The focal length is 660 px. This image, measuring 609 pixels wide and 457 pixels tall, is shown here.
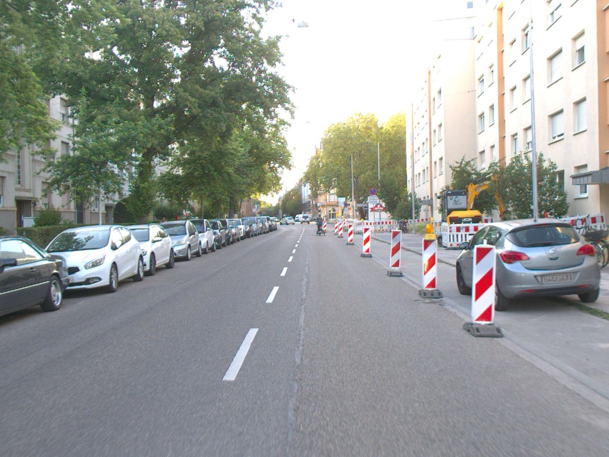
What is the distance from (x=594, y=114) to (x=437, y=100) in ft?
100

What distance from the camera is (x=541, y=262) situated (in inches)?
425

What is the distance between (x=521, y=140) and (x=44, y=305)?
32.4 metres

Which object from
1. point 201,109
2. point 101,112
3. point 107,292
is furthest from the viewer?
point 201,109

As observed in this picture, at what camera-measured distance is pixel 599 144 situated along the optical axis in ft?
86.8

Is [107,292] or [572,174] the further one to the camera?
[572,174]

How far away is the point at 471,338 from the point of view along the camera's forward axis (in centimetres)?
893

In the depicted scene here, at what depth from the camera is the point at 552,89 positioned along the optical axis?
1281 inches

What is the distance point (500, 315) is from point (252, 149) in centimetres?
6925

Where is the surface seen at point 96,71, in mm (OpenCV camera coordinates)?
(-10887, -7867, 34872)

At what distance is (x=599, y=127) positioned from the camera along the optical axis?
26413 millimetres

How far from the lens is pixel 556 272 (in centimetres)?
1069

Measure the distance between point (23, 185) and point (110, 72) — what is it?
11.1 m

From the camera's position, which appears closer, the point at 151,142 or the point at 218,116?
the point at 151,142

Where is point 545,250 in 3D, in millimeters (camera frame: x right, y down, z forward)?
(4005, 349, 10802)

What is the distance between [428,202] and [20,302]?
5482 cm

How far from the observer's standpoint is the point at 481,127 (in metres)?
51.7

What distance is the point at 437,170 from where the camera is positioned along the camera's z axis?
60481 mm

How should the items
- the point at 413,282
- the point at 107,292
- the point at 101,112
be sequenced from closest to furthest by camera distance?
the point at 107,292
the point at 413,282
the point at 101,112

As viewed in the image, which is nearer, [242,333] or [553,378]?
[553,378]

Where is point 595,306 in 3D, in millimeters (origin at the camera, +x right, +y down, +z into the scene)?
(4789, 1224, 10678)

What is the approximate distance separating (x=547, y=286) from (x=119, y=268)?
30.7 feet

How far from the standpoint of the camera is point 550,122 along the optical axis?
33.2m
